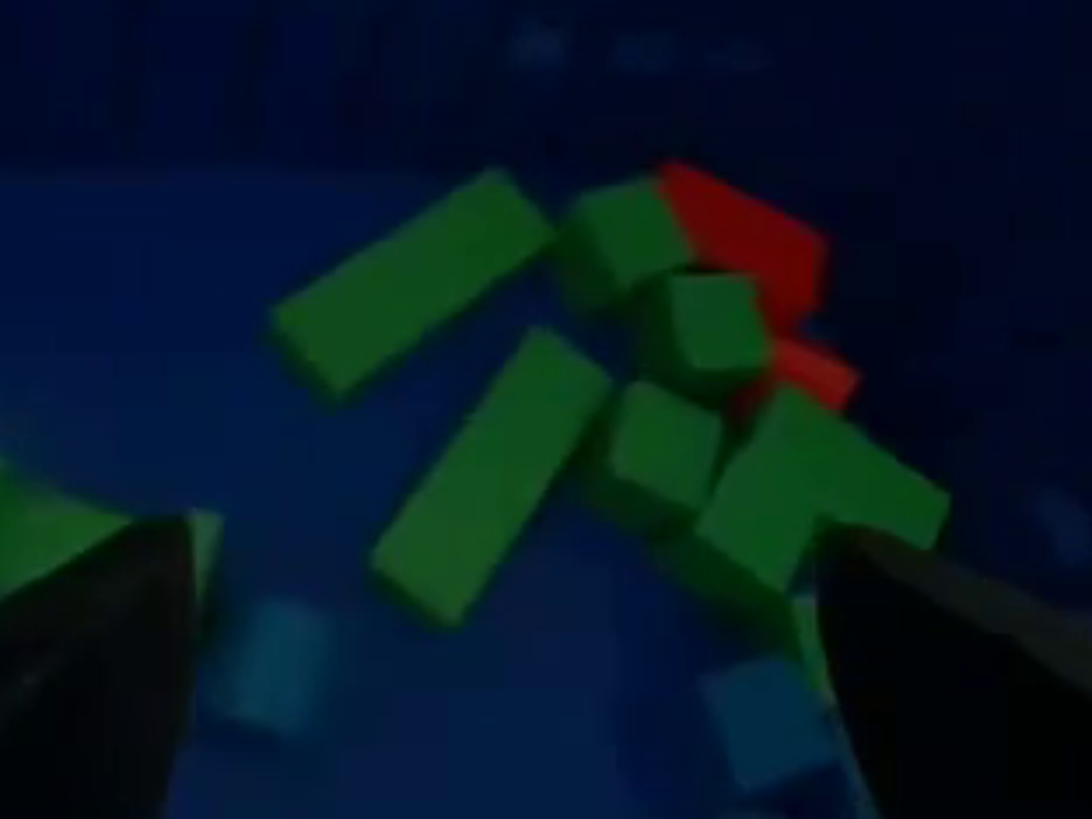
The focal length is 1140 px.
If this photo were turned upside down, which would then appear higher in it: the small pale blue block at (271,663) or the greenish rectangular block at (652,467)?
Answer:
the small pale blue block
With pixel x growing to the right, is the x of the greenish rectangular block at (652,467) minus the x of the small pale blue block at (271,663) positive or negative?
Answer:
positive
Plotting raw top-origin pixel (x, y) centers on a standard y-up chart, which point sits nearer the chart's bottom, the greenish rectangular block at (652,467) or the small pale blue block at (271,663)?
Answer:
the greenish rectangular block
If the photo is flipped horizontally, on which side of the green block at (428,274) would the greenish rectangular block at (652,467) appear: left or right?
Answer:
left
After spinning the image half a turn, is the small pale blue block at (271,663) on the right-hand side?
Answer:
yes
